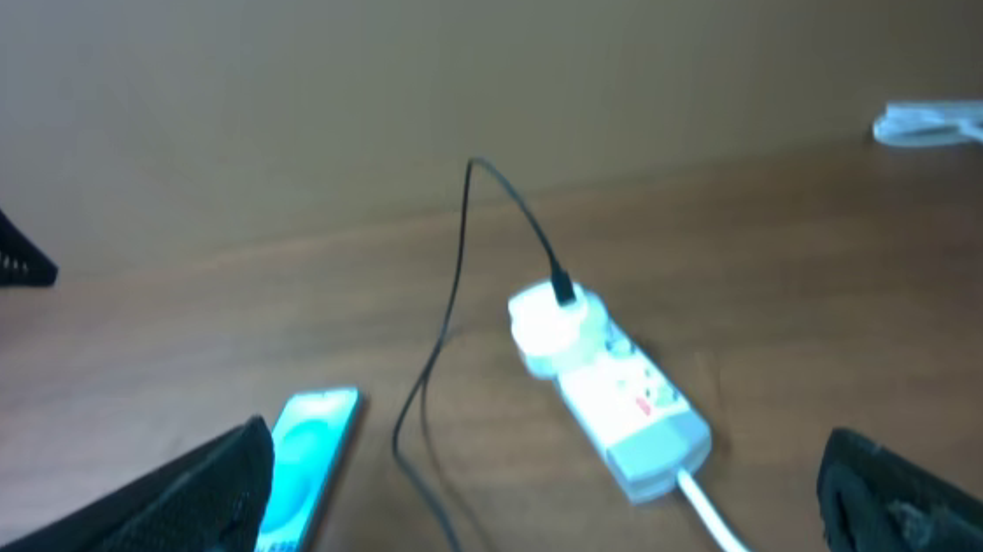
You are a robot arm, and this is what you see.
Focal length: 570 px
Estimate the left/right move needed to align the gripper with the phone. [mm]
left 182
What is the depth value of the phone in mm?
444
